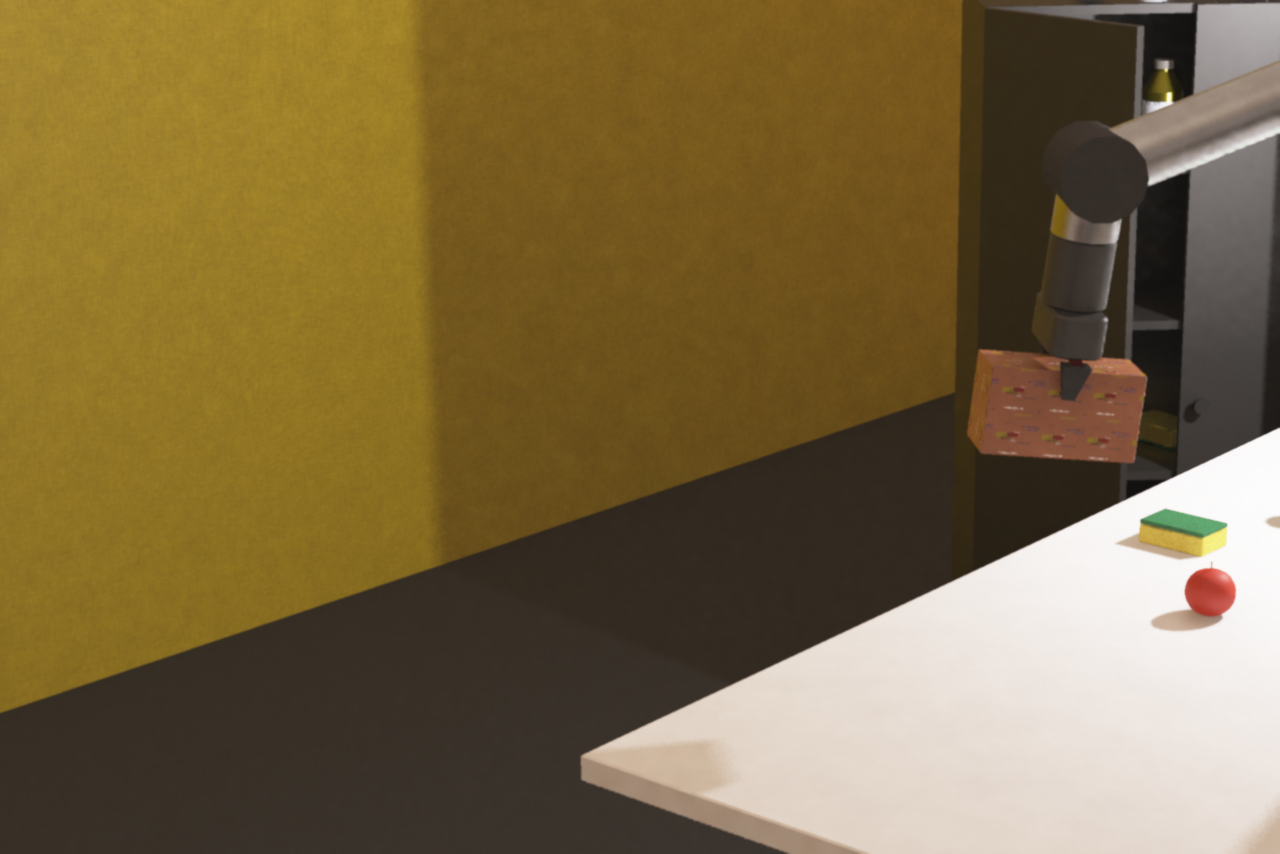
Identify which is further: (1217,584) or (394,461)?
(394,461)

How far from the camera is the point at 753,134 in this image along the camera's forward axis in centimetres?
585.1

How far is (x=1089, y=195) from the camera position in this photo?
2.620 metres

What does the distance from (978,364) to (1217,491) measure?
770 millimetres

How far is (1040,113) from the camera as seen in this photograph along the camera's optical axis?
12.707ft

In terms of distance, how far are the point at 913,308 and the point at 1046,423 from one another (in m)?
3.726

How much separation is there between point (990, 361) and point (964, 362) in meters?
1.553

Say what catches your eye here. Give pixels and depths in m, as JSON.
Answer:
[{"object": "box", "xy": [1049, 422], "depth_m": 2.722}]

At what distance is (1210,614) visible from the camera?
2921 millimetres

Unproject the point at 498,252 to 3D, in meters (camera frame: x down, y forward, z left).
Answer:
(-0.372, 5.324, 0.301)

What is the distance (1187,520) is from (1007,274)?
2.958 feet

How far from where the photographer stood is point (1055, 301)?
2.686 metres

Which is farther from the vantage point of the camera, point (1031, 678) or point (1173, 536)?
point (1173, 536)

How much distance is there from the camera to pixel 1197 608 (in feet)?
9.584

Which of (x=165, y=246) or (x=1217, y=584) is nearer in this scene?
(x=1217, y=584)

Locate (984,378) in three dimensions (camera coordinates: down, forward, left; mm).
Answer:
(-53, 2729, -376)

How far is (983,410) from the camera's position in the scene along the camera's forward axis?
2.725m

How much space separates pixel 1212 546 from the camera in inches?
123.92
